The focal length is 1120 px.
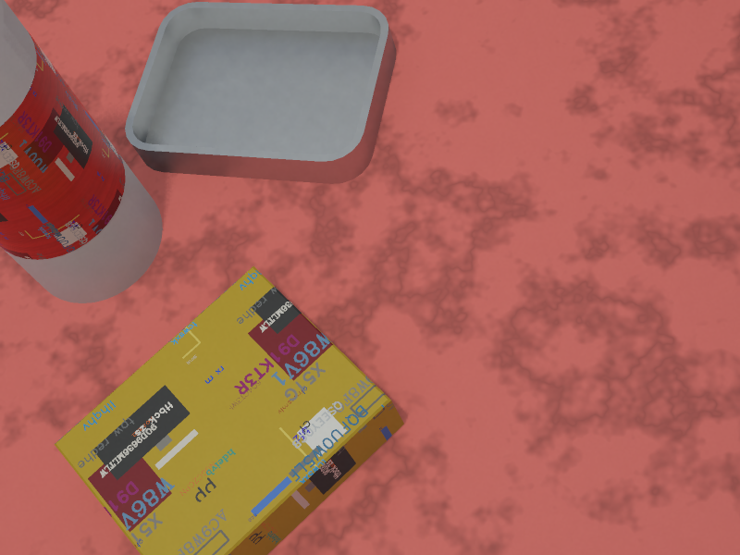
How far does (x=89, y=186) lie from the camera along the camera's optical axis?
0.421m

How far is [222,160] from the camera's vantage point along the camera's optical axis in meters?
0.474

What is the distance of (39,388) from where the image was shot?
45.8 centimetres

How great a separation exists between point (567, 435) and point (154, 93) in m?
0.241

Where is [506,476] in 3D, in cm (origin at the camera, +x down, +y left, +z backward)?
(7.1, -4.9, -40.0)

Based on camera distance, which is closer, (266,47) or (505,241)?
(505,241)

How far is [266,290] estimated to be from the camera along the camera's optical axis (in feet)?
1.396

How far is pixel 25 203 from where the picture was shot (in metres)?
0.404

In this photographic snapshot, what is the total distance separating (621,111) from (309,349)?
164 mm

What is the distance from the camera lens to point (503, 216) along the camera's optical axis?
0.448 metres

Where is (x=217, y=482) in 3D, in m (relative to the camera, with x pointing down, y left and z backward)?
(0.072, 0.053, -0.394)

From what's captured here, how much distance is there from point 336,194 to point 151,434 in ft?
0.422

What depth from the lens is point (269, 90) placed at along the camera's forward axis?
0.500m

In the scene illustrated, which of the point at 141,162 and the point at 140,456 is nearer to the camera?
the point at 140,456

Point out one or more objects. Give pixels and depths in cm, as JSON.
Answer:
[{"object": "tray", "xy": [264, 91], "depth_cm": 50.0}, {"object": "box", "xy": [230, 429], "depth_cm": 40.2}]

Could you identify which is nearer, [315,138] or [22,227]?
[22,227]

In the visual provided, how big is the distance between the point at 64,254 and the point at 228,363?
0.267 ft

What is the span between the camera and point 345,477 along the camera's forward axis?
16.15 inches
